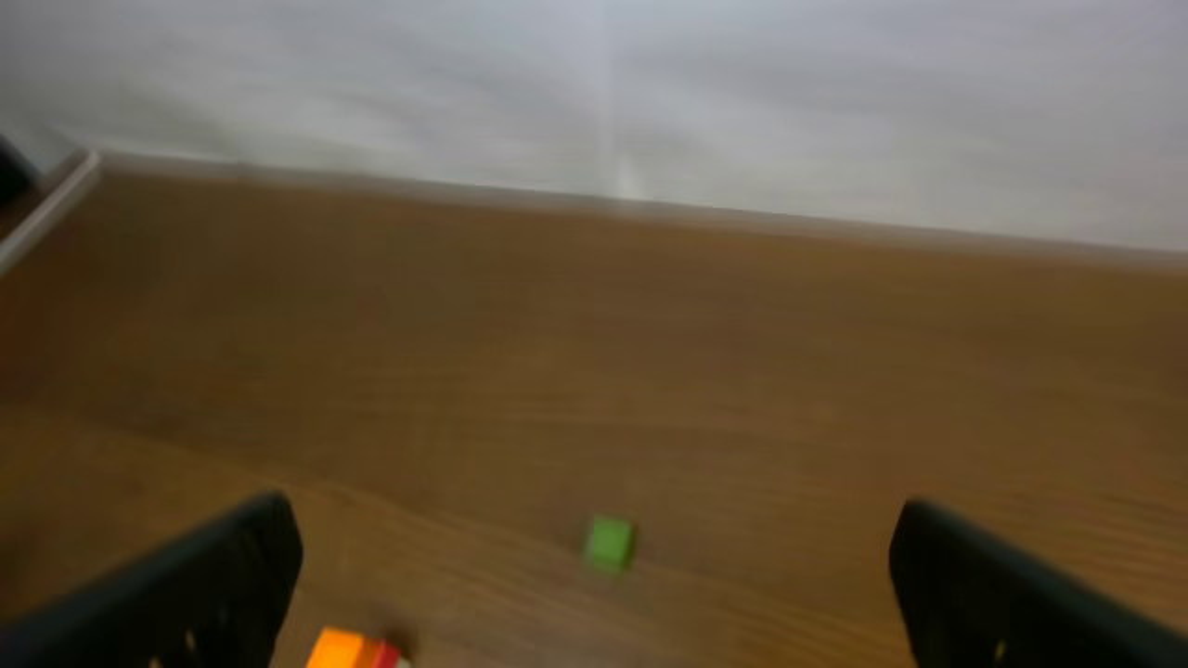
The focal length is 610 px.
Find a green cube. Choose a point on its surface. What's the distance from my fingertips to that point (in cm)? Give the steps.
Where the fingertips would meet: at (593, 527), depth ≈ 9.9 cm
Green cube: at (613, 531), depth ≈ 41.6 cm
Forward = object depth - fingertip depth = 41.6 - 9.9 = 31.7 cm
Right of the fingertips ≈ 1.5 cm
Down from the fingertips ≈ 10.0 cm
Distance = sqrt(forward^2 + right^2 + down^2) = sqrt(31.7^2 + 1.5^2 + 10.0^2) = 33.3 cm
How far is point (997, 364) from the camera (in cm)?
49.2
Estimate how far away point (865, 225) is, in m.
0.607
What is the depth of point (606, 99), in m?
0.595
